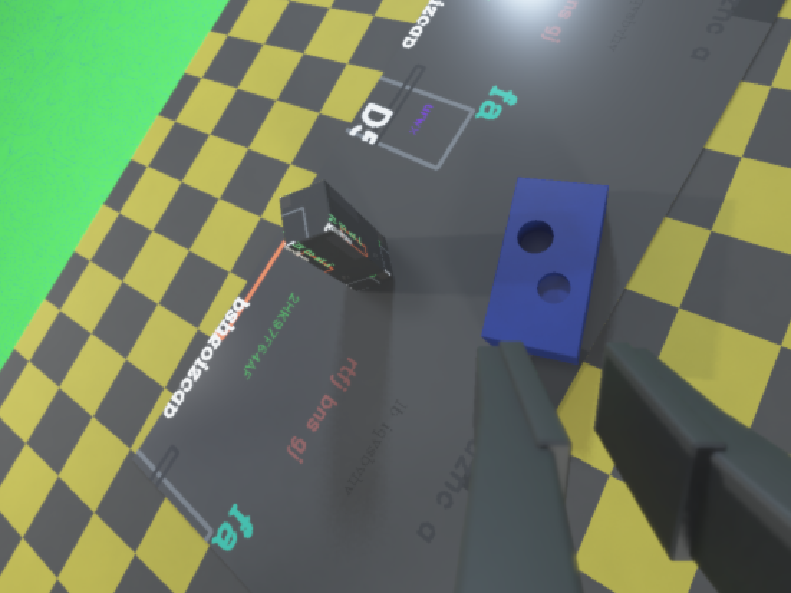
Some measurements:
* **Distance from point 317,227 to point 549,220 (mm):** 131 millimeters
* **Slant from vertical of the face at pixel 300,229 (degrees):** 90°
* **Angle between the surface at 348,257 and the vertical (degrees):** 0°
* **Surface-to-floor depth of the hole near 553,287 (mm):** 5 millimeters
